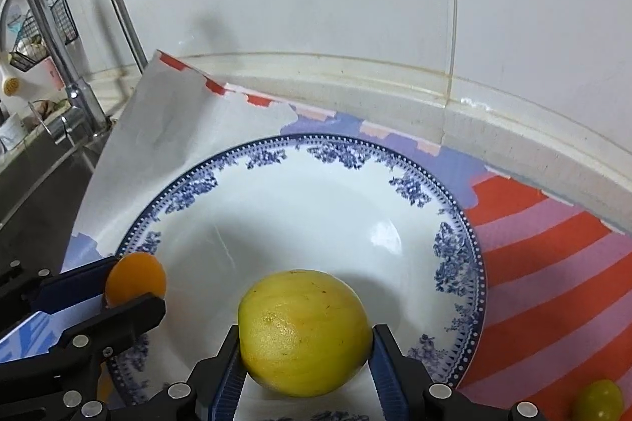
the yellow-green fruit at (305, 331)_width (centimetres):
4.6
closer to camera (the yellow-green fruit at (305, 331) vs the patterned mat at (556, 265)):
yellow-green fruit
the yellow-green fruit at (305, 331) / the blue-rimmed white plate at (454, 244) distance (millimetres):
101
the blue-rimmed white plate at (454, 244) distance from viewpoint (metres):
0.152
